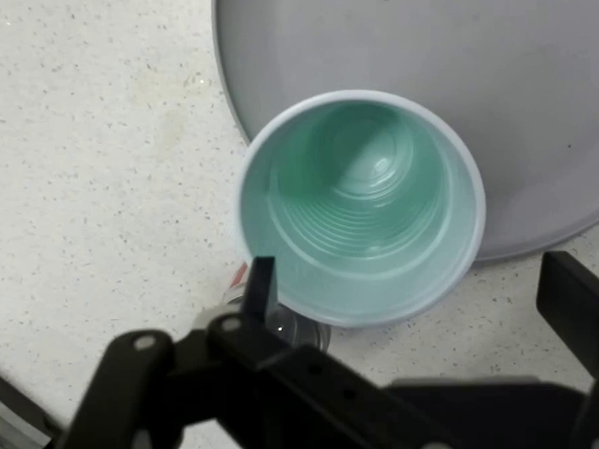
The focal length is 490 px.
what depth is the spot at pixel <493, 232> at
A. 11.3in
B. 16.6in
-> A
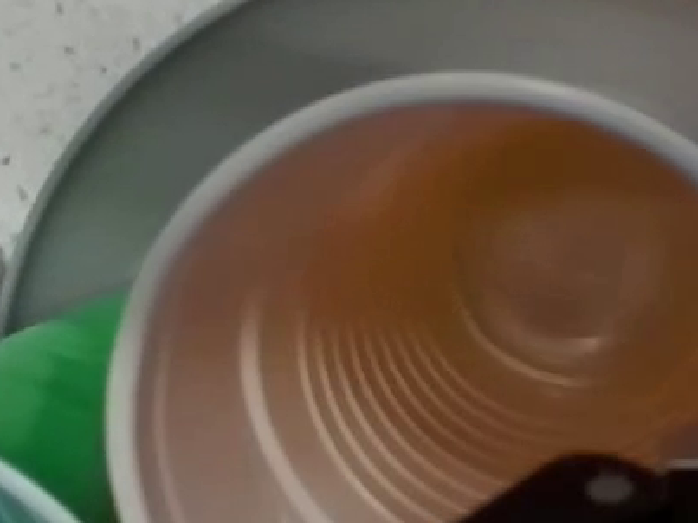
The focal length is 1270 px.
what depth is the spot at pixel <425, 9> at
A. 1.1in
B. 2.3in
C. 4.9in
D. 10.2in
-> D
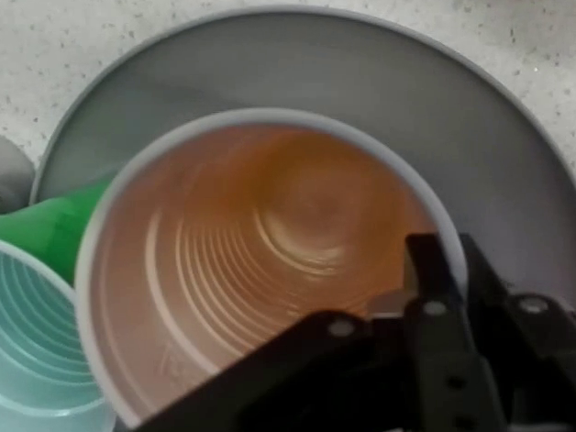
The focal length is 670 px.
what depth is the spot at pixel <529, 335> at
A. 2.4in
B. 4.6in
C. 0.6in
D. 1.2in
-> B
